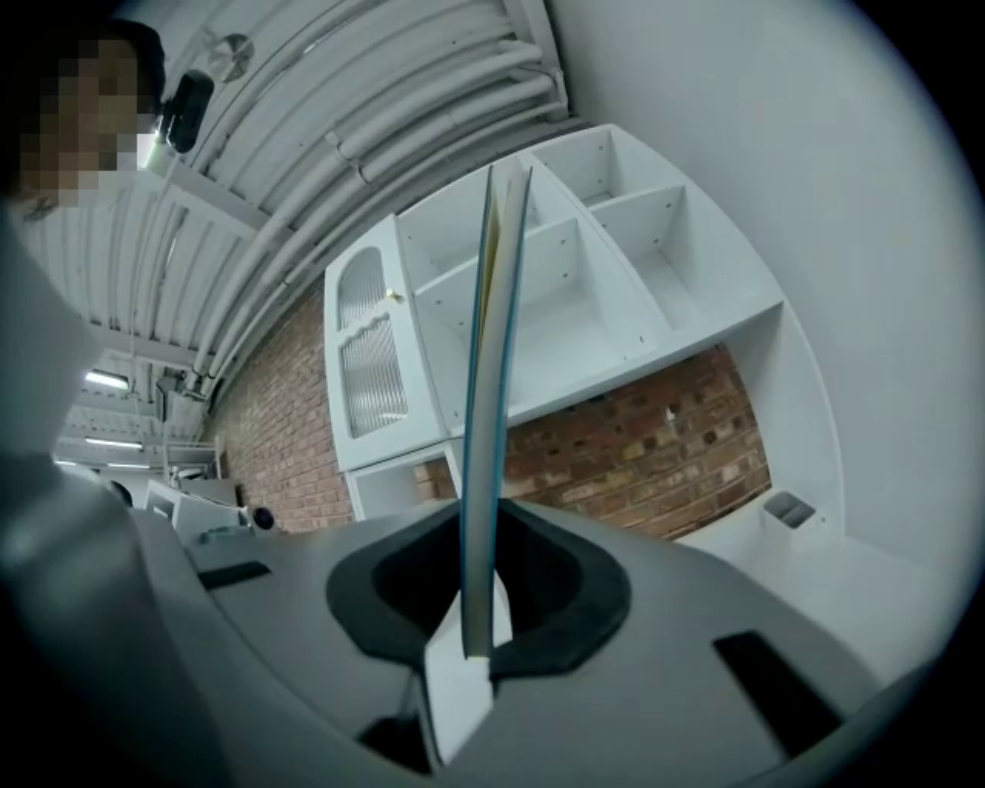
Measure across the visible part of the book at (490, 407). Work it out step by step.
Real size: about 1.3 cm
Endpoints: (467, 406), (505, 409)
Size in the image = sqrt((505 - 467)^2 + (409 - 406)^2) = 38 px
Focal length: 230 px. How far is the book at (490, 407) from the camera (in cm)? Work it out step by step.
Depth = focal length * real size / size in the image = 230 * 1.3 / 38 = 7.9 cm
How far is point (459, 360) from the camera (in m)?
0.611
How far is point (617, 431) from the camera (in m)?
0.582
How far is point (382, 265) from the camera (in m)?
0.522
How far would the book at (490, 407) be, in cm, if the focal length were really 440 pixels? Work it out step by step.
Depth = focal length * real size / size in the image = 440 * 1.3 / 38 = 15.1 cm
